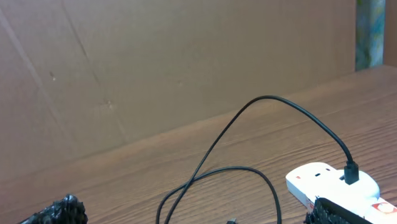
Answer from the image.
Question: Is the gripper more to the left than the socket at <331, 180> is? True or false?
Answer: True

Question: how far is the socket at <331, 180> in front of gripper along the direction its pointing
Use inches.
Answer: Still 5.5 in.

